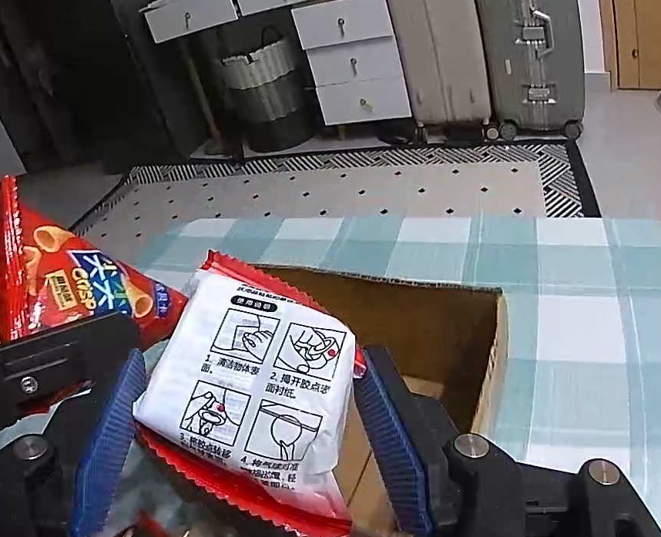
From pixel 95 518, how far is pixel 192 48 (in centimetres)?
237.1

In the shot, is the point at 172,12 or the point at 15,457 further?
the point at 172,12

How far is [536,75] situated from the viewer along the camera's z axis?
158.9 cm

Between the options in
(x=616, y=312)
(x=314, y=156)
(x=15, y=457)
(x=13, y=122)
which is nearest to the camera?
(x=15, y=457)

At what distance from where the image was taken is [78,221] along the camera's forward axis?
2163 millimetres

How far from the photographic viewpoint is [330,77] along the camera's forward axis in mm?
1930

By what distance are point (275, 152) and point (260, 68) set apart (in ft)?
1.417

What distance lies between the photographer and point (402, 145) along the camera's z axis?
79.43 inches

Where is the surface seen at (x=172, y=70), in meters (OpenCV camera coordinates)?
(-0.760, -0.982, 2.087)

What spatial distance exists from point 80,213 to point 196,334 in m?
2.481

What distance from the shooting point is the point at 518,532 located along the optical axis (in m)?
0.060

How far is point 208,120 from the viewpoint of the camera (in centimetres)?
230.0

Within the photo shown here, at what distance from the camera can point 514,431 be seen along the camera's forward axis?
0.336 meters

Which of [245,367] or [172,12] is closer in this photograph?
[245,367]

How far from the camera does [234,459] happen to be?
101 millimetres

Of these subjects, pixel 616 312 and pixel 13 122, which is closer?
pixel 616 312

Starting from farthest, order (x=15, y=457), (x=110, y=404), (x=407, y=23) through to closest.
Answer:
(x=407, y=23) → (x=110, y=404) → (x=15, y=457)

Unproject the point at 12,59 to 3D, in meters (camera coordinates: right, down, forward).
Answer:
(-1.926, -1.295, 2.212)

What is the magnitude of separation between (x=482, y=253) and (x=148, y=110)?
207.2 centimetres

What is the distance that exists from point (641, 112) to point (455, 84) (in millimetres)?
916

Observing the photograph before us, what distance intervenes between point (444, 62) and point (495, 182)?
20.86 inches

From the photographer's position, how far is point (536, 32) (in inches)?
58.55

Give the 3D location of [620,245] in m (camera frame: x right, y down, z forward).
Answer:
(0.333, -0.020, 0.463)
